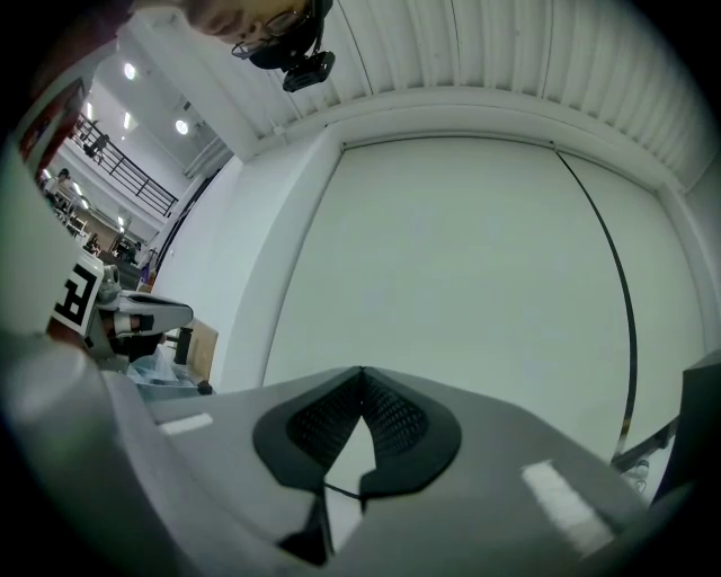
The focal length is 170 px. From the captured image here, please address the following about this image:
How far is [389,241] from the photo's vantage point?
72.7 cm

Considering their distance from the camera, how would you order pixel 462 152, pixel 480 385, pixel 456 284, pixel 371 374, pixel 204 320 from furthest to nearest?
pixel 462 152 > pixel 204 320 > pixel 456 284 > pixel 480 385 > pixel 371 374

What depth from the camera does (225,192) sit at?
131.1cm

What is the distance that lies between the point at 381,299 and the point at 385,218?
40.1 cm

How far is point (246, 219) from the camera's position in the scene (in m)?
0.867

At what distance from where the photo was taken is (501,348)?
44.1 centimetres

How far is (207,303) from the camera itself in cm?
69.4

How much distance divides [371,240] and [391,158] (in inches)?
26.88

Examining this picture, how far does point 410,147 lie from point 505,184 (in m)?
0.669

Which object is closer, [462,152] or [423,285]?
[423,285]

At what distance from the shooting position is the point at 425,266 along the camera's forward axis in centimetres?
63.4

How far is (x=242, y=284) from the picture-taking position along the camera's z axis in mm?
630

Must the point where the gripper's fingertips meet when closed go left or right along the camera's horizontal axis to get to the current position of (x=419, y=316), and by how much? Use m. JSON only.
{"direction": "right", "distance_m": 0.211}

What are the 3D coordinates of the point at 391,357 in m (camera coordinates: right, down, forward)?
(0.103, 0.261, 0.548)

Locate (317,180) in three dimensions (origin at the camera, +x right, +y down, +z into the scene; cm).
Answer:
(-28.1, -64.1, 97.1)

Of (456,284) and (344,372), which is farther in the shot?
(456,284)

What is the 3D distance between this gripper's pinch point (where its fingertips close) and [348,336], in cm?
54.1

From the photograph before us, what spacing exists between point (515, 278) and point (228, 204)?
6.180 feet

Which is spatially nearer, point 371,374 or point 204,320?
point 371,374

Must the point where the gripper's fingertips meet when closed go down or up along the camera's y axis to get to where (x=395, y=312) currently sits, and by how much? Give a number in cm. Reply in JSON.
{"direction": "down", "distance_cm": 6.0}

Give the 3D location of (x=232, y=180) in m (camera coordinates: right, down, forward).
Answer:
(-1.366, -1.070, 1.388)

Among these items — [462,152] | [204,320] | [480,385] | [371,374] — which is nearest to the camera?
[371,374]

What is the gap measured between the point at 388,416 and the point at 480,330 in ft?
1.858

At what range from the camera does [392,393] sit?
7.7 cm

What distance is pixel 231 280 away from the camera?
2.237 feet

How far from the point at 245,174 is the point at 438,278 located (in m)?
1.896

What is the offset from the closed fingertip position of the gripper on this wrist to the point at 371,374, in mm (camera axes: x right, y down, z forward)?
(13, 3, -12)
